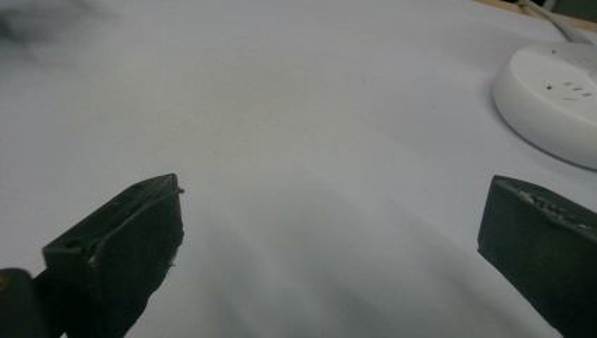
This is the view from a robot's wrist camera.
How much extra distance from the camera does the point at (390,318) have compared with the point at (563,286)?
[1] 11.3 centimetres
[2] 6.2 centimetres
[3] 20.6 centimetres
[2]
Guess how far the point at (114,133) is from the lens.
[1] 20.4 centimetres
[2] 9.4 centimetres
[3] 44.0 centimetres
[1]
How much further away from here is the point at (265,197) than the point at (238,285)?
[1] 3.3 centimetres
[2] 4.9 centimetres
[1]
More than 20 centimetres between the camera and the point at (378,57)?
[1] Yes
[2] No
[1]
From the camera, how far is the point at (180,68)?
[1] 26.1 centimetres
[2] 9.4 centimetres
[3] 15.7 centimetres
[4] 5.7 centimetres
[1]
What is the distance between the point at (563,286) and the point at (378,57), measured point to point?
[1] 24.6 centimetres
[2] 38.6 centimetres
[3] 60.5 centimetres
[4] 94.8 centimetres
[1]
how far the point at (114,133) from the point at (180,68)
[1] 18.2 centimetres
[2] 8.7 centimetres
[2]
